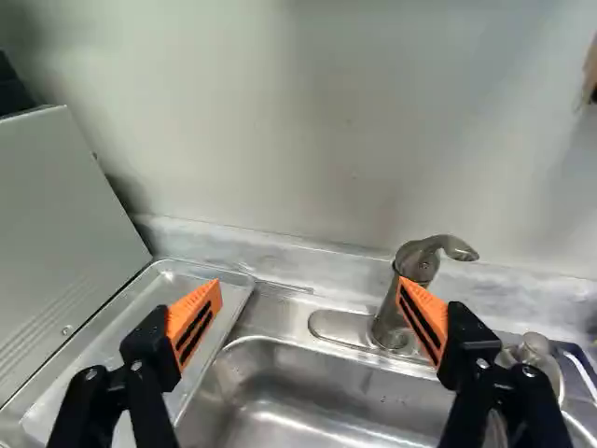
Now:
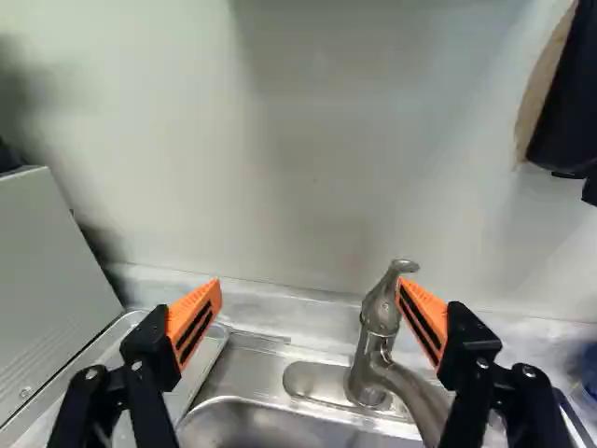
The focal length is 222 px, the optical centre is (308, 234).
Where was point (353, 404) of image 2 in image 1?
[375, 346]
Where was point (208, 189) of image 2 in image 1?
[233, 133]
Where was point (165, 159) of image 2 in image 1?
[187, 98]
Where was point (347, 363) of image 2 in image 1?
[370, 312]
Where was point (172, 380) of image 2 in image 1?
on the gripper
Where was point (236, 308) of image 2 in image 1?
[261, 259]
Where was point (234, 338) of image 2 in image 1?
[259, 287]
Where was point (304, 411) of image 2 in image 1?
[327, 350]
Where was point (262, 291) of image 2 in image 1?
[287, 243]
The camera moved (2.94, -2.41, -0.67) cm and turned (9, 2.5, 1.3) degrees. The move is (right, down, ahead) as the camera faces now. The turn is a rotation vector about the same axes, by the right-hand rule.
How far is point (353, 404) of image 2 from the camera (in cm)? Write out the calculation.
Same point in image 1: (375, 346)
Lens distortion: small
Without the rotation = (375, 346) rotated by (-9, -2.5, -1.3) degrees = (374, 390)
Parallax in x = 374 - 353 = 21 px
Pixels from centre = 374 - 308 = 66 px
Depth = (focal length * move right - pixels from centre * move ahead) / parallax = (222 * 2.94 - 66 * (-0.67)) / 21 = (652.68 - (-44.22)) / 21 = 696.9 / 21 = 33.2 cm
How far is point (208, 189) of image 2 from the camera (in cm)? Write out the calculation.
Same point in image 1: (233, 133)
Lens distortion: small
Without the rotation = (233, 133) rotated by (-9, -2.5, -1.3) degrees = (225, 173)
Parallax in x = 225 - 208 = 17 px
Pixels from centre = 225 - 308 = -83 px
Depth = (focal length * move right - pixels from centre * move ahead) / parallax = (222 * 2.94 - (-83) * (-0.67)) / 17 = (652.68 - 55.61) / 17 = 597.07 / 17 = 35.1 cm
